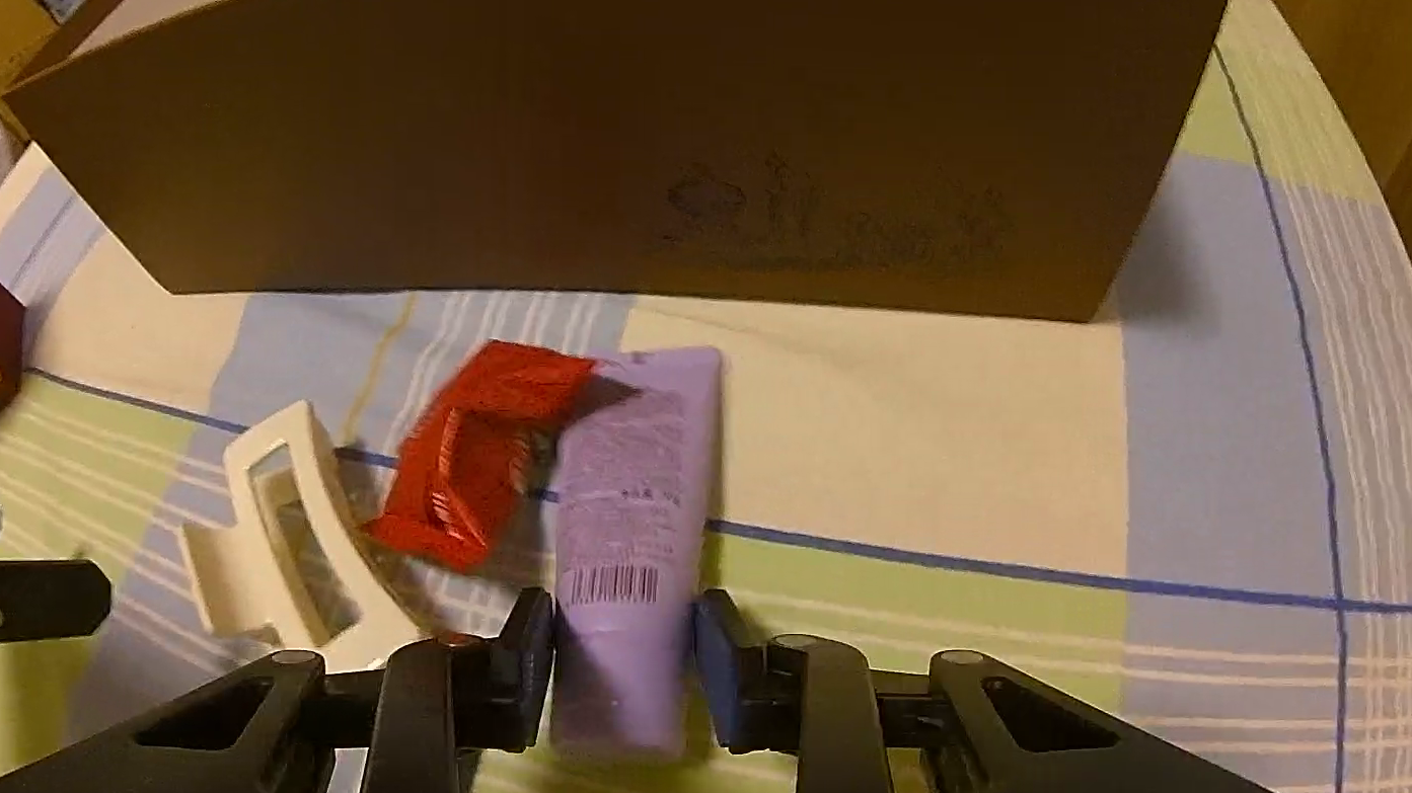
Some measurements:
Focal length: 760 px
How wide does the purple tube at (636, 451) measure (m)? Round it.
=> About 0.03 metres.
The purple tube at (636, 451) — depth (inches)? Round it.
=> Looks like 7 inches.
